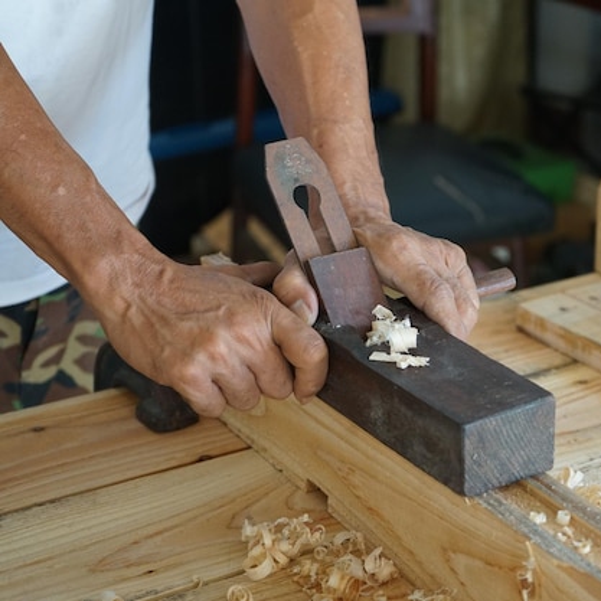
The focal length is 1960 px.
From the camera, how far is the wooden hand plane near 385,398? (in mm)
1313 millimeters.
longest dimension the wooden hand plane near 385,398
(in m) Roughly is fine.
around 0.27 meters
